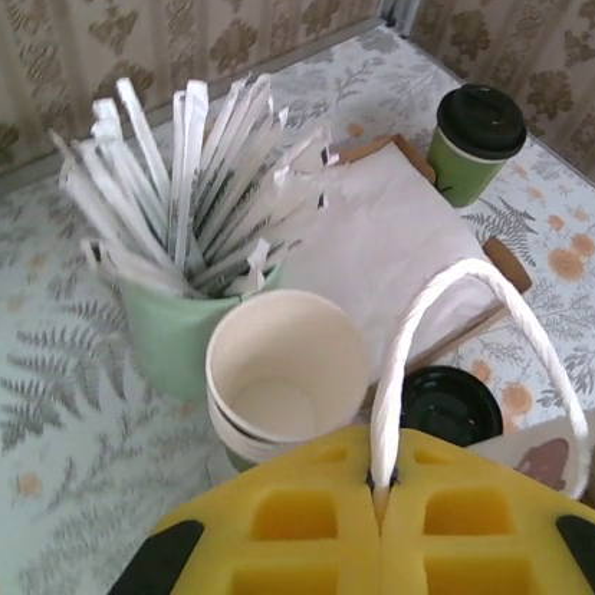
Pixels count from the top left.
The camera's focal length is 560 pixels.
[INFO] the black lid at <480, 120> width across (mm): 85
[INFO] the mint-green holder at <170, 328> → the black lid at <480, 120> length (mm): 332
